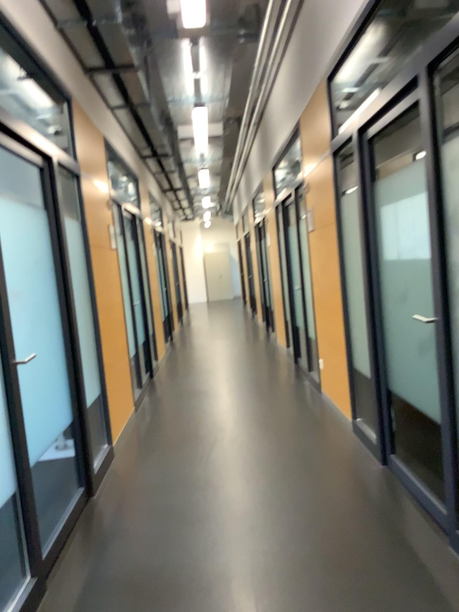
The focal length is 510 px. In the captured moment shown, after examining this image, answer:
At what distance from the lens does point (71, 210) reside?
3.28 m

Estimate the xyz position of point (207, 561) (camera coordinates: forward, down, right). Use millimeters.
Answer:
(2305, 1171, -102)

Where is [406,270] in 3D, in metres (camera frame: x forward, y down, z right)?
(2.62, -0.18, 0.91)

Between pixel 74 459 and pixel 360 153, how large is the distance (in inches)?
107

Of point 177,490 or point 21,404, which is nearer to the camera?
point 21,404

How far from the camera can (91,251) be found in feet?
12.4

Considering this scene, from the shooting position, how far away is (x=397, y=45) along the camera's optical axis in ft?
13.0

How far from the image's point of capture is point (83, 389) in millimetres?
3279

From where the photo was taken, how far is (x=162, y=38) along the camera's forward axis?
13.8ft

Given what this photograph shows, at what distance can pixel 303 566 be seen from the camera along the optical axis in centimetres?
221

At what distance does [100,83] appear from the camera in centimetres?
466

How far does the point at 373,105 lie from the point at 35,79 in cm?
193

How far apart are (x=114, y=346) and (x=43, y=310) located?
1.20m

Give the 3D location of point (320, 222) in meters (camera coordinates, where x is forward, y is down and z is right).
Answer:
(4.21, -0.68, 0.75)

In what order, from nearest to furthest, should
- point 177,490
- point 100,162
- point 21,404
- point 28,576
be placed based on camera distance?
point 28,576
point 21,404
point 177,490
point 100,162

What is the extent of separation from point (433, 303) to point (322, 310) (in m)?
2.21

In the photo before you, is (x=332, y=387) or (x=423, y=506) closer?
(x=423, y=506)

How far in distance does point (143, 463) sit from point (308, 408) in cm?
159

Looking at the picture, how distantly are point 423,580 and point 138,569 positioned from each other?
48.3 inches

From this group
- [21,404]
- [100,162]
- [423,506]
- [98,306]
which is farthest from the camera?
[100,162]

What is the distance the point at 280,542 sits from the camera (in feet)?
7.89

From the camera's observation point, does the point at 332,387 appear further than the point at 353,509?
Yes

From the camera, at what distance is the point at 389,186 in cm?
266
